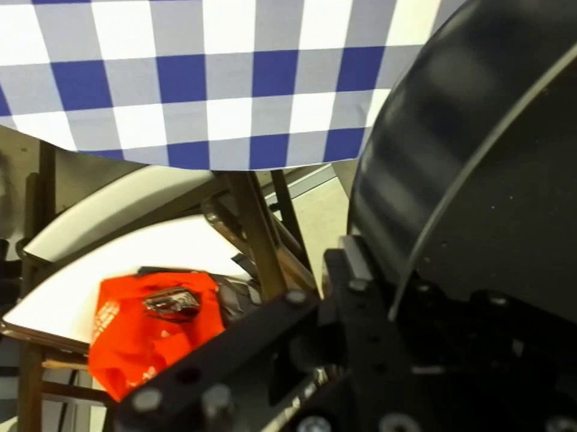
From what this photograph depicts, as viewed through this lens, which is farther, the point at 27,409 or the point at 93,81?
the point at 27,409

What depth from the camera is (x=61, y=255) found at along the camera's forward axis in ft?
3.069

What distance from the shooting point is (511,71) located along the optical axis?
0.103m

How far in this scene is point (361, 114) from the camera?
48.1cm

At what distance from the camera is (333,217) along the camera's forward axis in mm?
1813

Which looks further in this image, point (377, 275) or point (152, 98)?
point (152, 98)

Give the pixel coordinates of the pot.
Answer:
[544, 198]

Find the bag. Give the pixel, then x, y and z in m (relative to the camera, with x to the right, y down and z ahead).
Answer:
(152, 329), at (-0.261, 0.219, 0.840)

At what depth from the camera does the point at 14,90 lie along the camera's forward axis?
36.6 centimetres

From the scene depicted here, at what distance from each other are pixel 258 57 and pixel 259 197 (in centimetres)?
47.7

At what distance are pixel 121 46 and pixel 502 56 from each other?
33.7cm

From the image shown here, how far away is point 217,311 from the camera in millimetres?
887

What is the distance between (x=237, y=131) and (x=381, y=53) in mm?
162

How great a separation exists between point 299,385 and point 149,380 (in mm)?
46

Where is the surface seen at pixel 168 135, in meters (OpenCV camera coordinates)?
(-0.120, -0.080, 0.438)

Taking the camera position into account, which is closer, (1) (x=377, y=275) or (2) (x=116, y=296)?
(1) (x=377, y=275)

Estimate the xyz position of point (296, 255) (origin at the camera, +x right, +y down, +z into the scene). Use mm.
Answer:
(16, 90, 990)

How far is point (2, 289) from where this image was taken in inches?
50.53

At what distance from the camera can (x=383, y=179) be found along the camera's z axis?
0.138m
